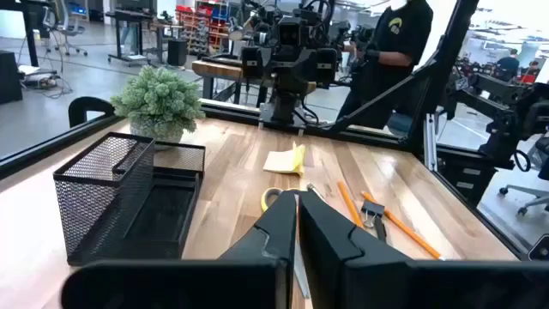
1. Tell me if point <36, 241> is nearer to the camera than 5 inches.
No.
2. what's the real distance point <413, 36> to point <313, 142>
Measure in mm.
~1444 millimetres.
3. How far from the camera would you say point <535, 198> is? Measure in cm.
~298.5 centimetres.
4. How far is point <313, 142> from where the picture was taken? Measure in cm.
~72.0 centimetres.
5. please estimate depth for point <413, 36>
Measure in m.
~1.720 metres.
